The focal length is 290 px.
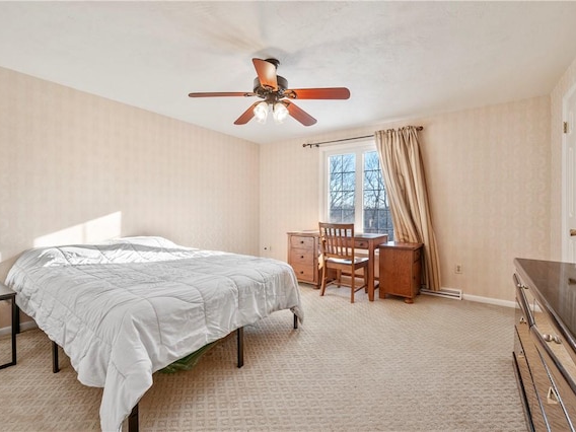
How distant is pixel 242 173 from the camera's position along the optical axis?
503cm

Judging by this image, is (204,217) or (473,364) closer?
(473,364)

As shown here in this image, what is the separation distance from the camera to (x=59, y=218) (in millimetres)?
2883

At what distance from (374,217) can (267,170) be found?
84.2 inches

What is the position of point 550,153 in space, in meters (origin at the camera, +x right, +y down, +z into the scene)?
(2.80, -0.67, 3.08)

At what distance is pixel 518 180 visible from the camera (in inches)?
128

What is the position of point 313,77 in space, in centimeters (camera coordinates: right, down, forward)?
(24, -128, 265)

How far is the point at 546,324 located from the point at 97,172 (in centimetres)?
381

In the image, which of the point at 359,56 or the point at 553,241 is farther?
the point at 553,241

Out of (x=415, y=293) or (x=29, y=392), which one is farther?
(x=415, y=293)

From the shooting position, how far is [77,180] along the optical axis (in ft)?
9.88

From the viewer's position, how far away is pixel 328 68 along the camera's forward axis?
2497 mm

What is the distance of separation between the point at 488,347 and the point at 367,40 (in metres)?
2.59

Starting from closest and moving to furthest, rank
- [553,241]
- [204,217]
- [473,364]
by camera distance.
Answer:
[473,364]
[553,241]
[204,217]

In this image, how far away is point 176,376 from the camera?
6.36ft

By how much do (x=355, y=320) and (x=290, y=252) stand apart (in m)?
1.68

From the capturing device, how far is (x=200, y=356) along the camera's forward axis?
2.00 m

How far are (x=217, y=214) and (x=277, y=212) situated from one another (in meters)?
1.12

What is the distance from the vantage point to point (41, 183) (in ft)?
9.07

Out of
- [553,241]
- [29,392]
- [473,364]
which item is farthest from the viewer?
[553,241]

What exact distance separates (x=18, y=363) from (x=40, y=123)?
6.97ft

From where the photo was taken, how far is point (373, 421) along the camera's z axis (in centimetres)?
154

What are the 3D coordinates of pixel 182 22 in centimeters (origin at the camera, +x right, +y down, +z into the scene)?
(-71, -129, 192)
